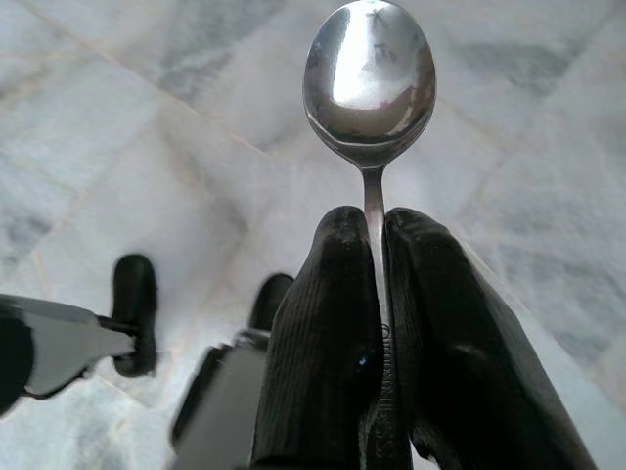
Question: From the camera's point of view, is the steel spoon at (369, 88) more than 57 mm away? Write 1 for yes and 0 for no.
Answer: 1

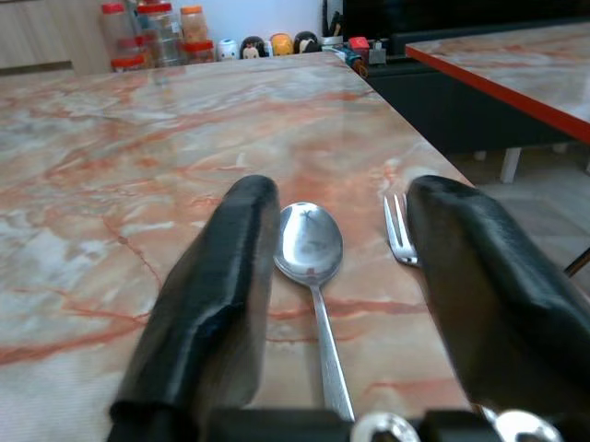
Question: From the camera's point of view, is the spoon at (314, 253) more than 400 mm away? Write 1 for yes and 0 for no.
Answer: 0

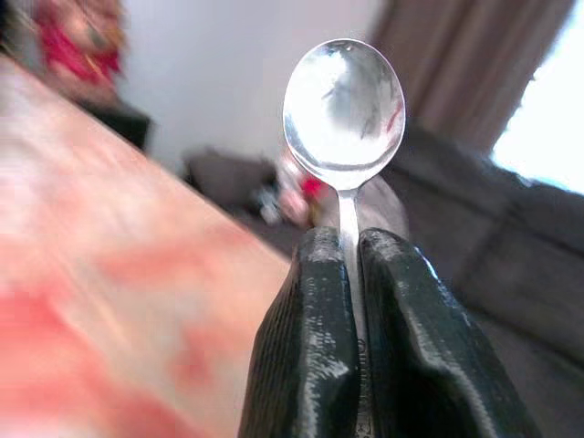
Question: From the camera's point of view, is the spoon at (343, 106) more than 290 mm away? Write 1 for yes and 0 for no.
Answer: 0

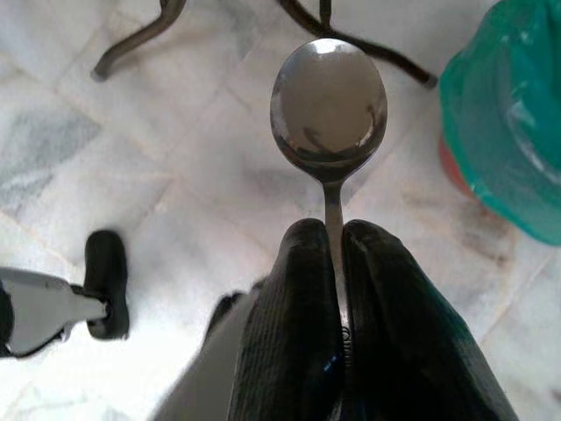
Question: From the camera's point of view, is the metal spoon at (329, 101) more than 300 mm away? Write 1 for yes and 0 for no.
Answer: 0

